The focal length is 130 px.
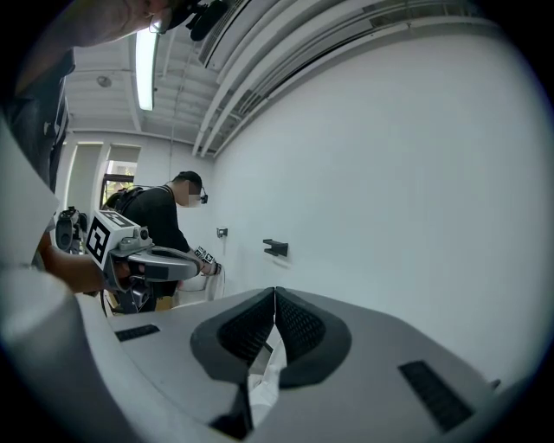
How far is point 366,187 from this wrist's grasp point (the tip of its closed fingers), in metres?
0.620

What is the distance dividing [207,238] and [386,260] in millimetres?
2676

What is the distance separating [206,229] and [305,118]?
7.957 feet

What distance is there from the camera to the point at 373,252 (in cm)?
48.0

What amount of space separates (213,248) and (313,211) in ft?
6.478

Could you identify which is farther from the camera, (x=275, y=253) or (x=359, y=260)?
(x=275, y=253)

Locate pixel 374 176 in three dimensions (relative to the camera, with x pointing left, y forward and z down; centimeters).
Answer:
(-43.5, 48.4, -21.1)

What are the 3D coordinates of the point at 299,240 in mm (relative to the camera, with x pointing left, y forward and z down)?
(-139, 795, 97)

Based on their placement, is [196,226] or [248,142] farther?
[196,226]

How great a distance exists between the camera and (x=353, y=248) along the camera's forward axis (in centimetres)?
55.0

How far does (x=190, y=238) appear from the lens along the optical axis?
222.0 cm

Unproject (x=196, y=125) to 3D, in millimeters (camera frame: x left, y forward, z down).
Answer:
(1387, 1762, -1722)

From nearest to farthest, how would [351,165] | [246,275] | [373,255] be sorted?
[373,255] → [351,165] → [246,275]

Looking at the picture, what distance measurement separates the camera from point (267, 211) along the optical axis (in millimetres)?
1036

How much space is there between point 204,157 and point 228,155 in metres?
0.904

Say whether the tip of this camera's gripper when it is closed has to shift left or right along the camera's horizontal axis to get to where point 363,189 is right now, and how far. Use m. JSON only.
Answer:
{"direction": "right", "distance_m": 0.402}

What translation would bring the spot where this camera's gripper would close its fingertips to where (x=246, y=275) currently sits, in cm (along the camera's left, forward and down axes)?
(29.8, 115.2, 46.6)

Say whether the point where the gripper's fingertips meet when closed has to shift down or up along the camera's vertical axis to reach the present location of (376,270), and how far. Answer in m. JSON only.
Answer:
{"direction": "down", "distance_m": 0.143}

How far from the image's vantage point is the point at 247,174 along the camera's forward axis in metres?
1.332

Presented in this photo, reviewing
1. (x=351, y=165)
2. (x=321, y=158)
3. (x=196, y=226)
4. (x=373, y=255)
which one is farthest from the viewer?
(x=196, y=226)

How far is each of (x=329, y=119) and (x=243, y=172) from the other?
1027mm

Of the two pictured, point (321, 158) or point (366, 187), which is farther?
point (321, 158)

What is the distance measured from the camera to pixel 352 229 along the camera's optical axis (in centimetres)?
55.8

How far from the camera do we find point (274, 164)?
994 mm

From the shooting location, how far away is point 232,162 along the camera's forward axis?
167.4cm

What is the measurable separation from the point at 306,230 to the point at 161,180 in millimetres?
2677

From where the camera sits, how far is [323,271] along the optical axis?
661mm
